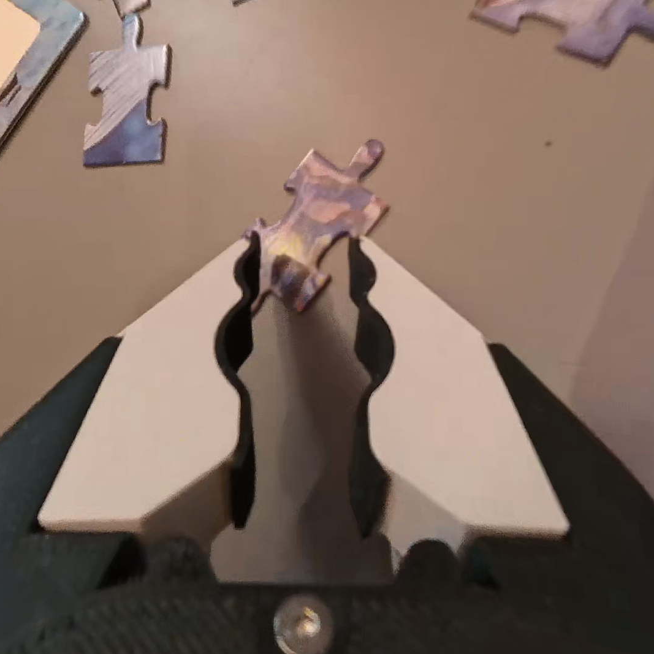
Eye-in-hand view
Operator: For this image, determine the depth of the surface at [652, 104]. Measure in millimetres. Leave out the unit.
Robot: 148
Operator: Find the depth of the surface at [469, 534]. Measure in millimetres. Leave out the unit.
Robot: 66
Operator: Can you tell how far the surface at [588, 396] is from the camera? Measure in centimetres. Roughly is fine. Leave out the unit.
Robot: 15
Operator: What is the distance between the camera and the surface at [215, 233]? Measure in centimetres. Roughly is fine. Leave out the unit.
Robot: 17
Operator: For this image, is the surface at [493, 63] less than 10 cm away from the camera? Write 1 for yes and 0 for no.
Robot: 0
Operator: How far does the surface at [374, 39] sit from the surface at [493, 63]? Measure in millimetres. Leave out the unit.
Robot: 41
